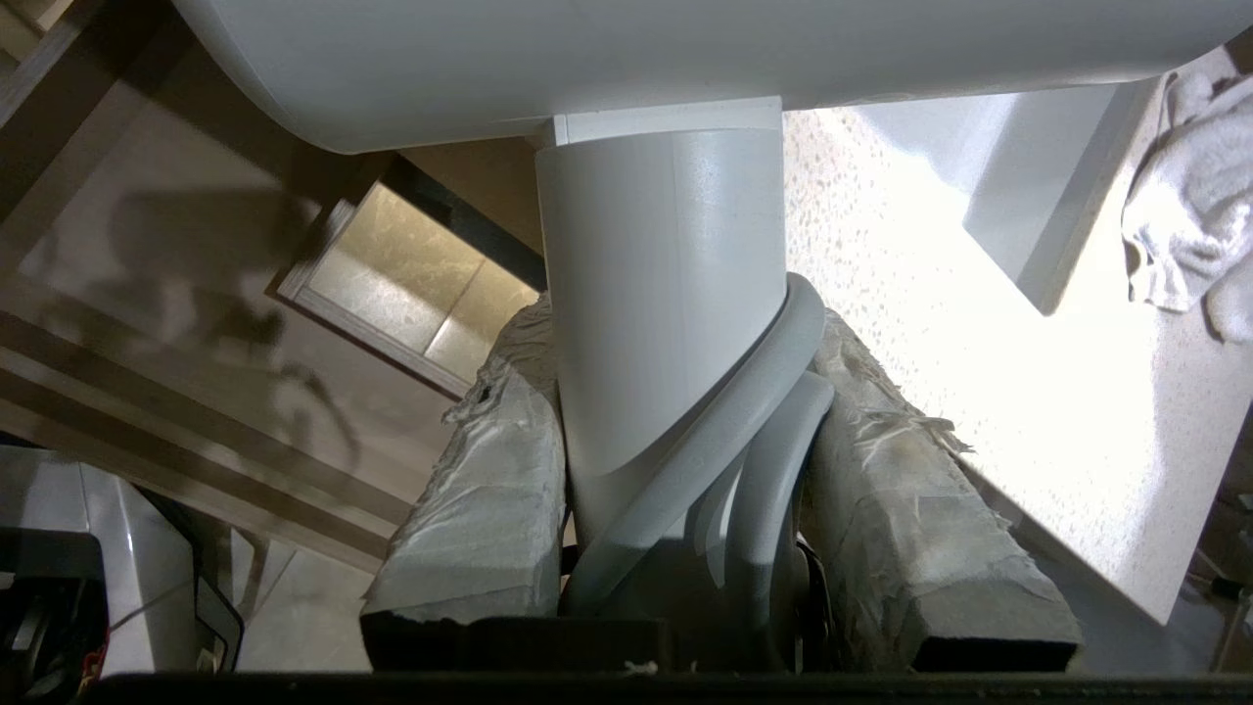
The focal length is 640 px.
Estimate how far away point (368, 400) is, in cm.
74.7
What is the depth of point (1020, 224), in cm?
51.6
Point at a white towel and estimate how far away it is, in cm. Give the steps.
Location: (1189, 202)
Opposite edges: (1187, 75), (1187, 308)
Apparent size = 308 - 75 = 233 px
Actual size ≈ 17.8 cm
Depth = focal length * actual size / apparent size = 640 * 17.8 / 233 = 48.9 cm
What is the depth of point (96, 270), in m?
0.627
